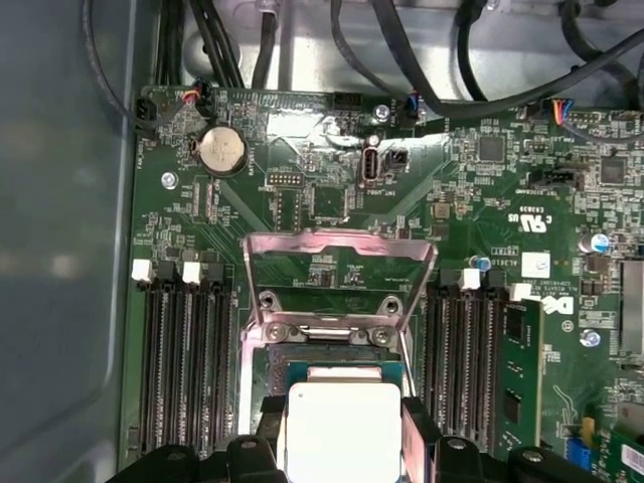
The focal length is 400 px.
the raised metal load plate seen at column 340, row 263 camera distance = 180 millimetres
depth of point column 130, row 386 = 174 millimetres
depth of the cpu seen at column 342, row 435 = 143 millimetres
closest between point column 347, row 81 and the module seen at column 518, row 375 = The module seen at column 518, row 375
